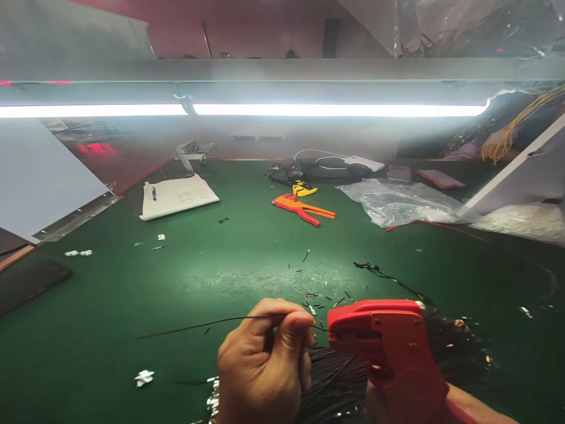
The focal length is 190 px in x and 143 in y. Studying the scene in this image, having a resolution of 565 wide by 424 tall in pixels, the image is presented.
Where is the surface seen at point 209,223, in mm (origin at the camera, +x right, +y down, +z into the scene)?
(-180, 37, 470)

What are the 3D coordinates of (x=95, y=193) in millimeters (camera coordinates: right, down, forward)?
(-516, -69, 541)

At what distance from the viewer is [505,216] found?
384 millimetres

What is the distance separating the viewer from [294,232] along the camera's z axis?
0.432 meters

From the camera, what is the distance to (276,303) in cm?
14.5

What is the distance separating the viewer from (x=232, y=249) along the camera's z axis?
395mm

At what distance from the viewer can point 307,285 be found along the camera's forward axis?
0.318m

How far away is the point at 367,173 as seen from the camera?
628 millimetres

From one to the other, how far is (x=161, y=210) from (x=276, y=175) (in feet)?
1.287

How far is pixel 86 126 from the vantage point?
4.380 m

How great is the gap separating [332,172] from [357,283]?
0.506m

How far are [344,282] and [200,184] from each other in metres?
0.569

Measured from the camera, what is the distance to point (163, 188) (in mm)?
632

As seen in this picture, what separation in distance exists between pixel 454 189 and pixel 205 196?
814 mm

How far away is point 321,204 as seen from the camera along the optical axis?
0.512 m

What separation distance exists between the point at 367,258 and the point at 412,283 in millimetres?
87

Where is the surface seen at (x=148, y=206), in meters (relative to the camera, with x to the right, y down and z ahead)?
(-0.363, -0.022, 0.525)

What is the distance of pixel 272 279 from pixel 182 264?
0.589 ft
